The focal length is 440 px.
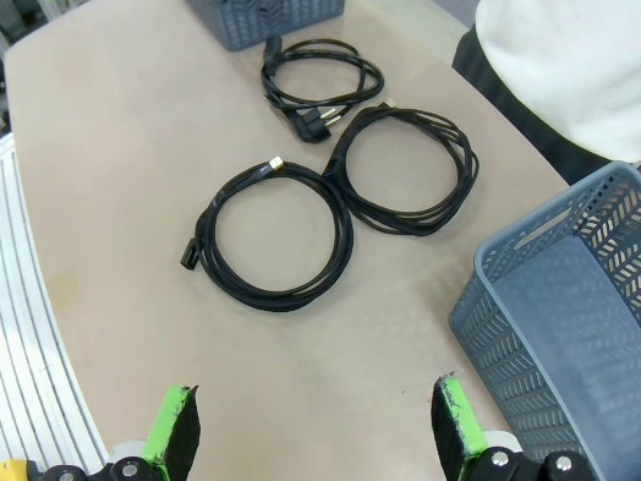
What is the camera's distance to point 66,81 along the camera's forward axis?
59.9 centimetres

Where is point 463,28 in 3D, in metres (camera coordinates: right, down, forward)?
(0.744, -1.112, 2.061)

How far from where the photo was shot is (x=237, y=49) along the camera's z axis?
601 millimetres

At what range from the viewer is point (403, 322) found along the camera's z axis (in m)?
0.418

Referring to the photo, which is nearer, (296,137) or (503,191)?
(503,191)

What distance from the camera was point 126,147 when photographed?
1.726 feet

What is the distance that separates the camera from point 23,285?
1.939ft

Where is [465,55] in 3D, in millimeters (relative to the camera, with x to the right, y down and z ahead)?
(230, -295, 640)

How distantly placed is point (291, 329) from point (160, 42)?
1.653 feet

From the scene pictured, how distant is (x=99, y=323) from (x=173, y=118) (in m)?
0.280

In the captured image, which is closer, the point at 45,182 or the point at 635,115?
the point at 635,115

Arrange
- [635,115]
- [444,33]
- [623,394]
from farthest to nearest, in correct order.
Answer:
[444,33] → [635,115] → [623,394]

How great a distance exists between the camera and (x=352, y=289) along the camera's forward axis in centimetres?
43.5

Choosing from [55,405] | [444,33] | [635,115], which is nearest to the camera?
[635,115]

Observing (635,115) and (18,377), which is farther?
(18,377)

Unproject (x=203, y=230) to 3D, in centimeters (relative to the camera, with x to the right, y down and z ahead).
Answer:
(-12.2, -1.1, 45.4)

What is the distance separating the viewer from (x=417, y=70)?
0.580 meters

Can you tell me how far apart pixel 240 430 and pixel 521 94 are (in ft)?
1.769

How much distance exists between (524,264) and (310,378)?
0.253 m

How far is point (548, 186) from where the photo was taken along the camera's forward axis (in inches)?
19.34

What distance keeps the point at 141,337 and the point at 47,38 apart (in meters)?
0.640

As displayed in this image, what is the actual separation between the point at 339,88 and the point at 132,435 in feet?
1.563

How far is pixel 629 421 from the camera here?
14.10 inches
